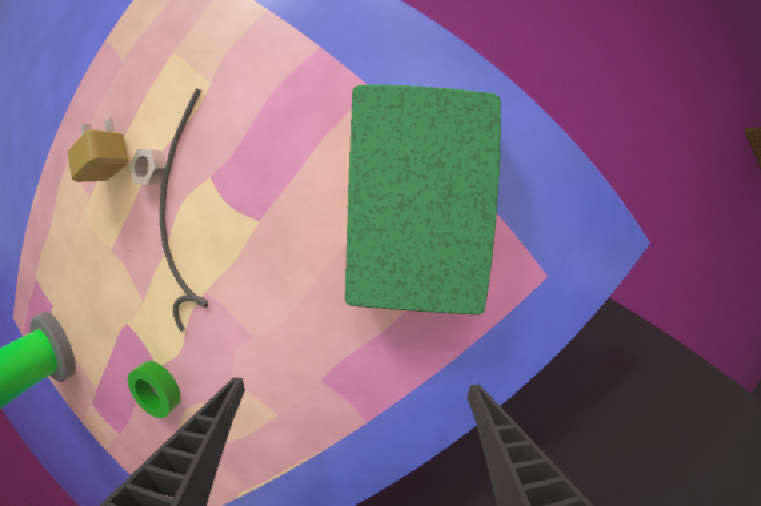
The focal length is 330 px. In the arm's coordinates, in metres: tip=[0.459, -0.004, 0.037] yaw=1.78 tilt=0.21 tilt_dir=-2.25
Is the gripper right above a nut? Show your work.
Nut: pixel (141, 167)
Spot straight below the gripper: (377, 310)
Offset right in the image ≈ -0.180 m
Offset up in the image ≈ 0.095 m
Image right, in the arm's axes = (cos(yaw), sin(yaw)) = (cos(1.78), sin(1.78)) = (-0.208, 0.978)
Image up, in the arm's axes = (-sin(yaw), cos(yaw)) = (-0.978, -0.208)
Move = offset right × image right + offset up × image up = -0.180 × (-0.208, 0.978) + 0.095 × (-0.978, -0.208) = (-0.055, -0.196) m
New position = tip + move = (0.459, -0.004) + (-0.055, -0.196) = (0.404, -0.200) m
Distance to move = √((-0.055)² + (-0.196)²) = 0.204 m
Lined up (within 0.02 m)? 0.204 ≥ 0.02, so no
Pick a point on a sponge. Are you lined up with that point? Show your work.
Sponge: pixel (421, 197)
Spot straight below the gripper: (377, 310)
Offset right in the image ≈ 0.020 m
Offset up in the image ≈ 0.071 m
Image right, in the arm's axes = (cos(yaw), sin(yaw)) = (cos(1.78), sin(1.78)) = (-0.208, 0.978)
Image up, in the arm's axes = (-sin(yaw), cos(yaw)) = (-0.978, -0.208)
Move = offset right × image right + offset up × image up = 0.020 × (-0.208, 0.978) + 0.071 × (-0.978, -0.208) = (-0.074, 0.005) m
New position = tip + move = (0.459, -0.004) + (-0.074, 0.005) = (0.385, 0.001) m
Distance to move = √((-0.074)² + 0.005²) = 0.074 m
Lined up (within 0.02 m)? 0.074 ≥ 0.02, so no
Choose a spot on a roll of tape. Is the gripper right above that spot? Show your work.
Roll of tape: pixel (148, 394)
Spot straight below the gripper: (377, 310)
Offset right in the image ≈ -0.210 m
Offset up in the image ≈ -0.108 m
Image right, in the arm's axes = (cos(yaw), sin(yaw)) = (cos(1.78), sin(1.78)) = (-0.208, 0.978)
Image up, in the arm's axes = (-sin(yaw), cos(yaw)) = (-0.978, -0.208)
Move = offset right × image right + offset up × image up = -0.210 × (-0.208, 0.978) + (-0.108) × (-0.978, -0.208) = (0.149, -0.183) m
New position = tip + move = (0.459, -0.004) + (0.149, -0.183) = (0.608, -0.187) m
Distance to move = √(0.149² + (-0.183)²) = 0.236 m
Lined up (within 0.02 m)? 0.236 ≥ 0.02, so no
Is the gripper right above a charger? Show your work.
Charger: pixel (97, 153)
Spot straight below the gripper: (377, 310)
Offset right in the image ≈ -0.199 m
Offset up in the image ≈ 0.107 m
Image right, in the arm's axes = (cos(yaw), sin(yaw)) = (cos(1.78), sin(1.78)) = (-0.208, 0.978)
Image up, in the arm's axes = (-sin(yaw), cos(yaw)) = (-0.978, -0.208)
Move = offset right × image right + offset up × image up = -0.199 × (-0.208, 0.978) + 0.107 × (-0.978, -0.208) = (-0.063, -0.217) m
New position = tip + move = (0.459, -0.004) + (-0.063, -0.217) = (0.396, -0.221) m
Distance to move = √((-0.063)² + (-0.217)²) = 0.226 m
Lined up (within 0.02 m)? 0.226 ≥ 0.02, so no
